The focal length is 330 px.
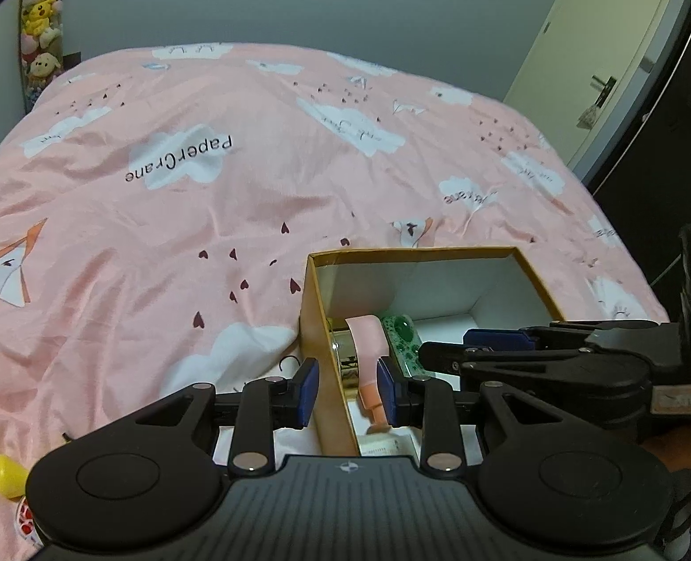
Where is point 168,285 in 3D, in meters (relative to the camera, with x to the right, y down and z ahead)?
(-0.162, 0.004, 0.273)

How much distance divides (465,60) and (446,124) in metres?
1.592

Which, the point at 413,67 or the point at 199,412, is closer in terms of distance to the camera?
the point at 199,412

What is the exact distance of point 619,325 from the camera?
0.153 m

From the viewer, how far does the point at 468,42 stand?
5.551 ft

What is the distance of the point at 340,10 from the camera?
4.609ft

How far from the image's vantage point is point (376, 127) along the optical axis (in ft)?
2.153

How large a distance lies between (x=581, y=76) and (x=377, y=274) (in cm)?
236.6

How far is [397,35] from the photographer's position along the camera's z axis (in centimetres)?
159.9

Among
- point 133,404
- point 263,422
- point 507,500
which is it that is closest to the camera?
point 507,500

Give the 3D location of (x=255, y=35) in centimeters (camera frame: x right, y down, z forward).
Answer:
(-49.7, -135.1, 140.3)

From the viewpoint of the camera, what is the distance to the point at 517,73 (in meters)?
1.935

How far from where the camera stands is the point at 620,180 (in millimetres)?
1454

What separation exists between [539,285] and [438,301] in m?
0.108

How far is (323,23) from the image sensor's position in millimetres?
1448

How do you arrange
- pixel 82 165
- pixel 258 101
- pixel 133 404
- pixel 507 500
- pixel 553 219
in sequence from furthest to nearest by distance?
pixel 553 219
pixel 258 101
pixel 82 165
pixel 133 404
pixel 507 500

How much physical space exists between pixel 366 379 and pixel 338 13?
1.960 meters

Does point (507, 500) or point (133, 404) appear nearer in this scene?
point (507, 500)

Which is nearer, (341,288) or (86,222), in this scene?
(341,288)

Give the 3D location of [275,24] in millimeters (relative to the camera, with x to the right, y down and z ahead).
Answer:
(-388, -1407, 1387)

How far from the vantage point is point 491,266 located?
316mm

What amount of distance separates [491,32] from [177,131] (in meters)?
2.294

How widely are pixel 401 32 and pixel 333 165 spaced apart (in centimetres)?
177.5
